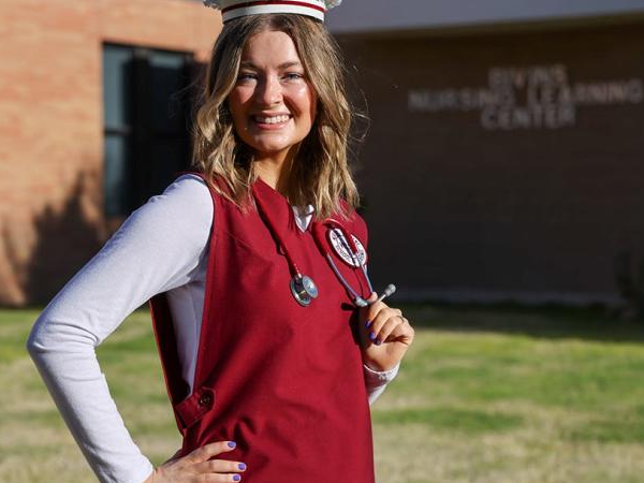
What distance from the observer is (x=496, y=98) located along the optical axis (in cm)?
1941

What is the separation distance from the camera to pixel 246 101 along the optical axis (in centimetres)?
238

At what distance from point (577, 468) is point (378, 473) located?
1.19 metres

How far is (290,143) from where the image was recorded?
242 cm

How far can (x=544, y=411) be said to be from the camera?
925 centimetres

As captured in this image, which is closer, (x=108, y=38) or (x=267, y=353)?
(x=267, y=353)

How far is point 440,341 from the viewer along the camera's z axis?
1356 cm

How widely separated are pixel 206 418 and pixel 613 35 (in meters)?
17.0

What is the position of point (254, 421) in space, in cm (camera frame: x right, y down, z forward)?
(-12, 32, 224)

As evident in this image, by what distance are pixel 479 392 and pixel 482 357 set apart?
211cm

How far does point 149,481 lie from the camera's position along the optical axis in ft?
7.36

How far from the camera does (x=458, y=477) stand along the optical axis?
7.14 meters

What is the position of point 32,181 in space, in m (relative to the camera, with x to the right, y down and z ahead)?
(-4.25, -0.87, 18.43)

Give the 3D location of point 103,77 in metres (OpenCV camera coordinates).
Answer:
(-3.34, -2.51, 19.23)

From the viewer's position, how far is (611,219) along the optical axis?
18504 mm

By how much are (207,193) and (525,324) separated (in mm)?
13534

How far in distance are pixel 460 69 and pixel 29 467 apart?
1358cm

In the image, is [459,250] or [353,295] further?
[459,250]

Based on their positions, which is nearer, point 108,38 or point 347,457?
point 347,457

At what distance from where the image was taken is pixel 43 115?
60.2ft

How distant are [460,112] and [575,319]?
4.85m
